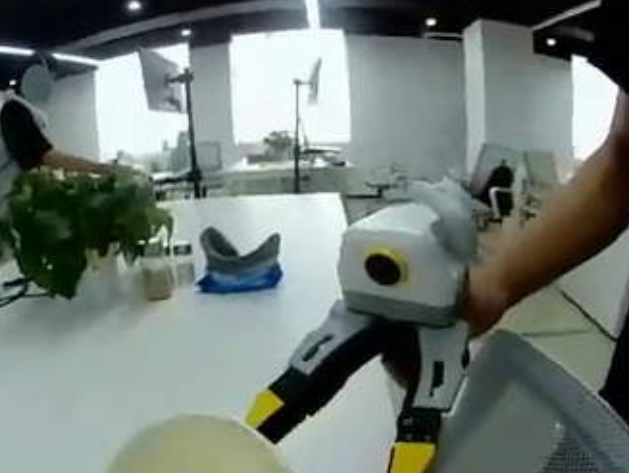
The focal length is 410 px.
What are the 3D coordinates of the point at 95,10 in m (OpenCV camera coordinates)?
(-2.533, -2.840, 3.837)

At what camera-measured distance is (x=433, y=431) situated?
0.620ft

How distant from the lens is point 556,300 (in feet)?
8.557

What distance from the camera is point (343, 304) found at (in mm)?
286

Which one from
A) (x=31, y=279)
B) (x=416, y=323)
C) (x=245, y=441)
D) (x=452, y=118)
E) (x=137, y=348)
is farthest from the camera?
(x=452, y=118)

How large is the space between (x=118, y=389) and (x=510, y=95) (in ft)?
17.131

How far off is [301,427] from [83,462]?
262 mm

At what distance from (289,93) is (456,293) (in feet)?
18.245

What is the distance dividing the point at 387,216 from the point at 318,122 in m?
5.428

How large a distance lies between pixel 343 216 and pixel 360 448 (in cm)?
114.7

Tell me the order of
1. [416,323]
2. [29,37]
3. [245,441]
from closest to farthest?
1. [245,441]
2. [416,323]
3. [29,37]

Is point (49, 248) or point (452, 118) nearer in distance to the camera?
point (49, 248)

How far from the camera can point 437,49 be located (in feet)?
17.227

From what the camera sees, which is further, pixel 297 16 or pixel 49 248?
pixel 297 16

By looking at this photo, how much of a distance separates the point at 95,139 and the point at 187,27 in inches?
82.00

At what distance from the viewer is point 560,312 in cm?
242.6

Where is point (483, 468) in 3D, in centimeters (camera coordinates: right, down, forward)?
(16.0, 20.5, 30.6)

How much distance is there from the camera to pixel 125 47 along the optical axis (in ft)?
16.528

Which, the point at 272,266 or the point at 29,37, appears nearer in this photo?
the point at 272,266

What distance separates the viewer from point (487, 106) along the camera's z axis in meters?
4.529

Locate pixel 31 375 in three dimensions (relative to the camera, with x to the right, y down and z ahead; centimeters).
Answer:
(-45.6, 20.7, 51.1)

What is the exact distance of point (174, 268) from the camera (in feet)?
2.802

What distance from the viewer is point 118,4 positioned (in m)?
3.890
